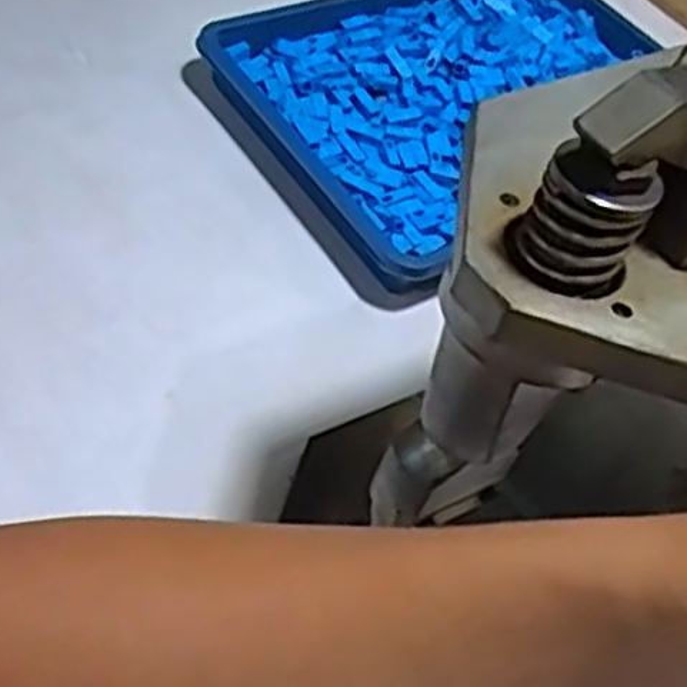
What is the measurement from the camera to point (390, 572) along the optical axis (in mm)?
281

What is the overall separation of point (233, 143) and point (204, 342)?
0.16m

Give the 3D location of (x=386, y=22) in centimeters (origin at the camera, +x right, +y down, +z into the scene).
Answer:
(2.9, -22.6, 70.7)

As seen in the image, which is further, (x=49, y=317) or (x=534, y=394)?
(x=49, y=317)

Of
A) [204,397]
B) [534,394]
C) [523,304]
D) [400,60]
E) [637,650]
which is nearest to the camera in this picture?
[637,650]

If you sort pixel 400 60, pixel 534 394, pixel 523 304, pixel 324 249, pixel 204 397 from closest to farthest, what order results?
1. pixel 523 304
2. pixel 534 394
3. pixel 204 397
4. pixel 324 249
5. pixel 400 60

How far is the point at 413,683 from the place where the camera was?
0.904 feet

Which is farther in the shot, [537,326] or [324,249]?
[324,249]

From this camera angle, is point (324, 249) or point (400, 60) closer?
point (324, 249)

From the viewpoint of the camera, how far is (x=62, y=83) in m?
0.63

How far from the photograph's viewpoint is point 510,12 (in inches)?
29.93

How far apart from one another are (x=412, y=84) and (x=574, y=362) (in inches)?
17.30

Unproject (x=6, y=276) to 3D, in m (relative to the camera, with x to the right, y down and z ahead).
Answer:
(-0.183, -0.037, 0.529)

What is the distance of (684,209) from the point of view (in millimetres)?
298

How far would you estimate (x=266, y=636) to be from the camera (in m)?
0.29

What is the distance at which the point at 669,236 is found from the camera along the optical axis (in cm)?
30.4

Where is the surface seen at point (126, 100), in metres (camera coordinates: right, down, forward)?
(-0.141, -0.158, 0.637)

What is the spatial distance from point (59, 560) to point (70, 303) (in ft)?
0.81

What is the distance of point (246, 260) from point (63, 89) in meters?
0.17

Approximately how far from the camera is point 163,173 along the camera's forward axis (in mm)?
606

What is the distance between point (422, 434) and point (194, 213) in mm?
278

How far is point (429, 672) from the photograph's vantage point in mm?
273

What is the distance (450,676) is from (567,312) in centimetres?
10.1
